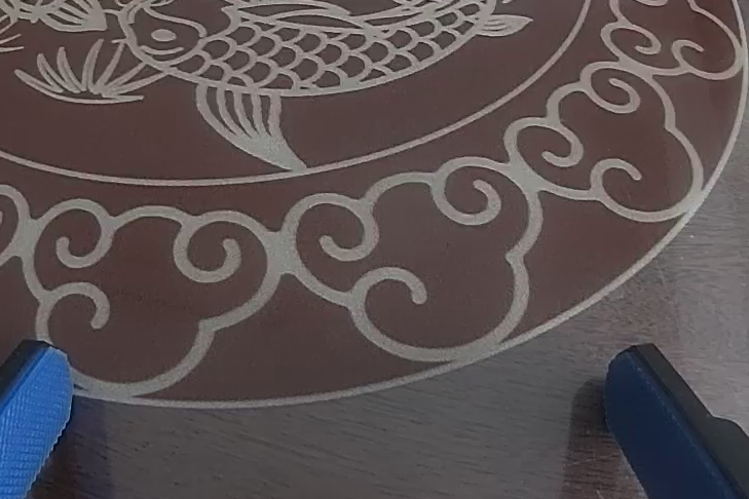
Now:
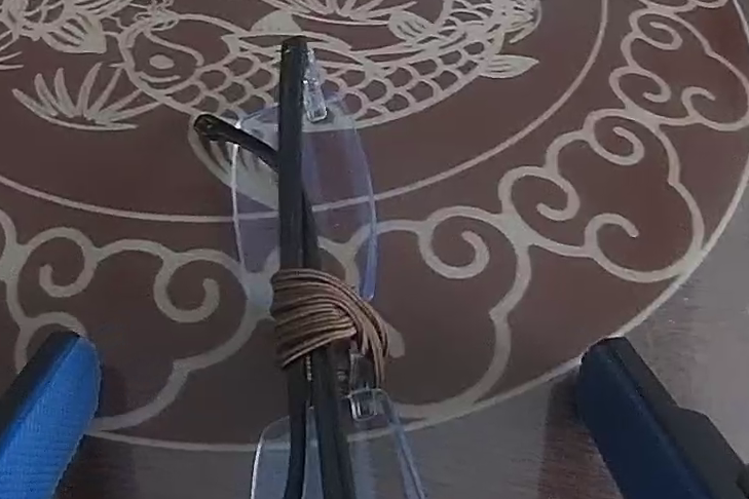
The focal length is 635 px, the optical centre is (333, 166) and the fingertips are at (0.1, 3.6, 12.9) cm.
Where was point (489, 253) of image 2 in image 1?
[501, 199]
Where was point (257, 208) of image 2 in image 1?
[271, 170]
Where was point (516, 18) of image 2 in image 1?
out of view
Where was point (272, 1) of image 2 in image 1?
out of view
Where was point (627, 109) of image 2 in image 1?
[620, 61]
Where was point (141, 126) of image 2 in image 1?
[148, 97]
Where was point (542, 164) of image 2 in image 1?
[544, 115]
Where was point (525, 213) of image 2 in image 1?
[532, 161]
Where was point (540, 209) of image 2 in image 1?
[546, 157]
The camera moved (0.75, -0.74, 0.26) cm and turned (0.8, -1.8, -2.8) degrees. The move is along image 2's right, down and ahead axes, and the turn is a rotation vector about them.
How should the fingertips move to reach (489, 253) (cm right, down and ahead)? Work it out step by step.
Match in image 1: (501, 199)
Lens distortion: small
With the camera's turn undone = (501, 199) rotated by (-0.8, 1.8, 2.8) degrees = (521, 217)
Disparity in y = 217 - 253 = -36 px
Pixels from centre = 217 - 166 = 51 px
Depth = (focal length * move down - pixels from centre * move ahead) / disparity = (635 * (-0.74) - 51 * 0.26) / (-36) = (-469.9 - 13.26) / (-36) = -483.16 / (-36) = 13.4 cm
Right of the camera = (x - centre x) * depth / focal length = (489 - 333) * 13.4 / 635 = 3.3 cm
Down from the camera = (y - centre y) * depth / focal length = (253 - 166) * 13.4 / 635 = 1.8 cm
Offset = (right, down, depth) - fingertips = (3.3, 1.8, 13.4) - (0.1, 3.6, 12.9) = (3.2, -1.8, 0.5) cm
Between the fingers? maybe
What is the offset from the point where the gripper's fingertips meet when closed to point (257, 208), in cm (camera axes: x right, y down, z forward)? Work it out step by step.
Match in image 1: (271, 170)
Lens distortion: small
With the camera's turn undone = (271, 170) rotated by (-0.8, 1.8, 2.8) degrees = (291, 176)
Disparity in x = 291 - 257 = 34 px
Pixels from centre = 291 - 333 = -42 px
Depth = (focal length * move right - pixels from centre * move ahead) / disparity = (635 * 0.75 - (-42) * 0.26) / 34 = (476.25 - (-10.92)) / 34 = 487.17 / 34 = 14.3 cm
Right of the camera = (x - centre x) * depth / focal length = (257 - 333) * 14.3 / 635 = -1.7 cm
Down from the camera = (y - centre y) * depth / focal length = (208 - 166) * 14.3 / 635 = 0.9 cm
Offset = (right, down, depth) - fingertips = (-1.7, 0.9, 14.3) - (0.1, 3.6, 12.9) = (-1.8, -2.7, 1.4) cm
Between the fingers? no
